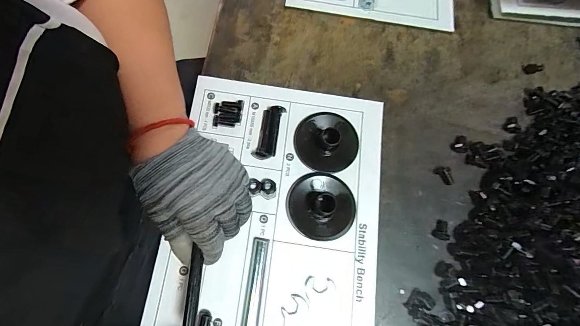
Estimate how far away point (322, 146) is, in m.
0.331
